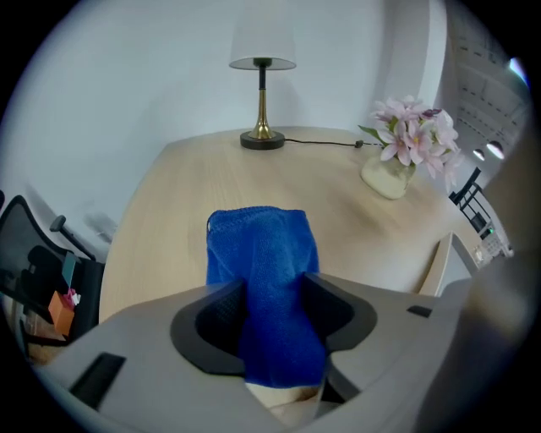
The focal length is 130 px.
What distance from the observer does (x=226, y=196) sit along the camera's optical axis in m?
0.185

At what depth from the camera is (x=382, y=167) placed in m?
0.186

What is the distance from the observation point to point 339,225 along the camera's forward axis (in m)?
0.156

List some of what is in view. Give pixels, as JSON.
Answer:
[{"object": "lamp", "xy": [263, 92]}, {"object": "blue cloth", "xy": [257, 246]}]

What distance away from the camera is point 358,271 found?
11.4 centimetres

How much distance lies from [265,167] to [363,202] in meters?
0.194

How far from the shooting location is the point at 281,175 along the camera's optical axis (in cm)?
23.0

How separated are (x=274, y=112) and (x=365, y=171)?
471mm

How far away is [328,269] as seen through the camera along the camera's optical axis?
0.117 m

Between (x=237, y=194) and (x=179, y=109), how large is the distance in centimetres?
48.1

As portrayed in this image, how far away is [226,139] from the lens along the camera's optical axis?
37.2cm

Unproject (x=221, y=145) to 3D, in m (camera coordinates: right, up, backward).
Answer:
(-0.149, 0.203, -0.335)

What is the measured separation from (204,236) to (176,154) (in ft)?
1.105

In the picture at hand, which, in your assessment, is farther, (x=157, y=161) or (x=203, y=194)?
(x=157, y=161)

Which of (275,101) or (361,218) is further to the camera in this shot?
(275,101)

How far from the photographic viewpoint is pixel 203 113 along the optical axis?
14.87 inches

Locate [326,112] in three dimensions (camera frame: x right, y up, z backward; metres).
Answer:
(0.293, 0.541, -0.539)

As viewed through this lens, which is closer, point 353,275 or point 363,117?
point 353,275
